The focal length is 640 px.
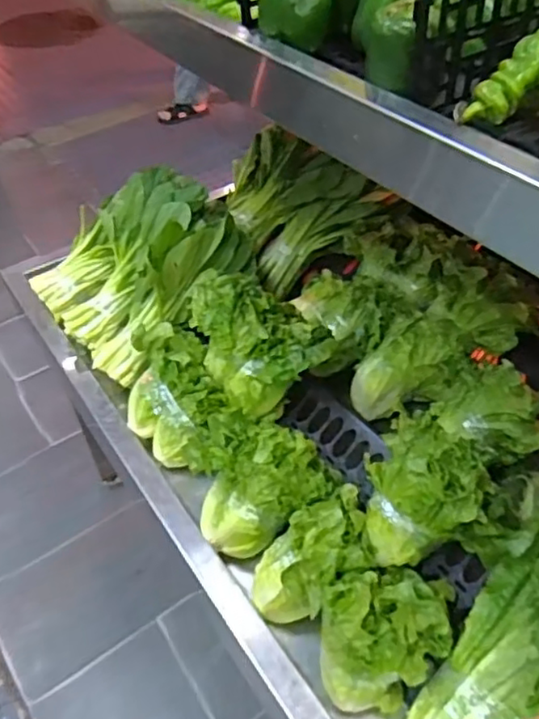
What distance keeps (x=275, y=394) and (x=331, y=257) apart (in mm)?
438

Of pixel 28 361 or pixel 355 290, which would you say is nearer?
pixel 355 290

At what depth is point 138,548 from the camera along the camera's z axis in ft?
5.251

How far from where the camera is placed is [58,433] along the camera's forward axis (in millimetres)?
1850

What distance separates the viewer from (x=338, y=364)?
918mm

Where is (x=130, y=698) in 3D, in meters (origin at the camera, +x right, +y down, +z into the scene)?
(-0.293, 0.715, 1.385)

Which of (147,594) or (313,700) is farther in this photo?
(147,594)

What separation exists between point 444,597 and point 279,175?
31.54 inches

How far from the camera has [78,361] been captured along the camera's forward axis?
105.7 cm

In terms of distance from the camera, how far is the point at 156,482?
0.896m

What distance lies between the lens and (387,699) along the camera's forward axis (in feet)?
2.257

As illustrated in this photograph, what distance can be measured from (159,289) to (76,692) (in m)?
0.938

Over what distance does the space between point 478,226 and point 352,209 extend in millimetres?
680

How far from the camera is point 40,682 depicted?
1.407 m

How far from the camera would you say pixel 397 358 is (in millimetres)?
937

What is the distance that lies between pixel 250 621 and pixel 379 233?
62.4cm

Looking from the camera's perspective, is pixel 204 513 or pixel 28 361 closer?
pixel 204 513

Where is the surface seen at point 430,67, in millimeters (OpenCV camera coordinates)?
(135, -245, 528)

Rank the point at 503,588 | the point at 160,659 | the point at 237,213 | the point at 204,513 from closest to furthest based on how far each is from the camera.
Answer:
the point at 503,588 → the point at 204,513 → the point at 237,213 → the point at 160,659

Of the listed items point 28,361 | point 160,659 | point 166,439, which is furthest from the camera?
point 28,361

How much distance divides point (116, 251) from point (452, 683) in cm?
80.6

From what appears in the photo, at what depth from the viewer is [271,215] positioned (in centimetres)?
119.2

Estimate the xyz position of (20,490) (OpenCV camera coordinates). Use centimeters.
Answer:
(-66.9, 35.1, 175.9)
